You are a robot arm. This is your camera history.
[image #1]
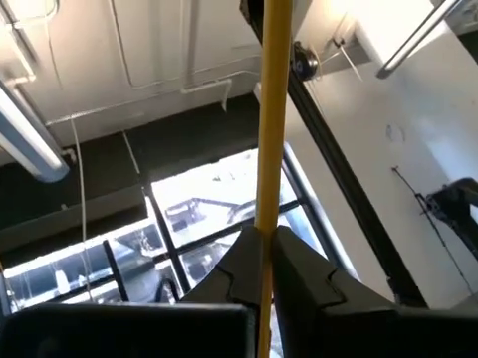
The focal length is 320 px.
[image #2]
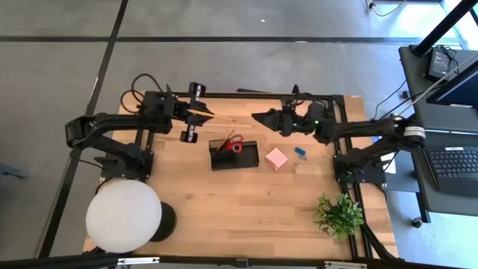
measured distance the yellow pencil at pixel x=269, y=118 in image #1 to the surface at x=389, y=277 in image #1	0.7 m.
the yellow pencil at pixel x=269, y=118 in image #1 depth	0.1 m.
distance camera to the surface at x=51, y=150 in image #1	1.8 m.
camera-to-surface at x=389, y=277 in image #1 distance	0.7 m.
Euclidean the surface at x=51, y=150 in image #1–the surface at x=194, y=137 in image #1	1.6 m.
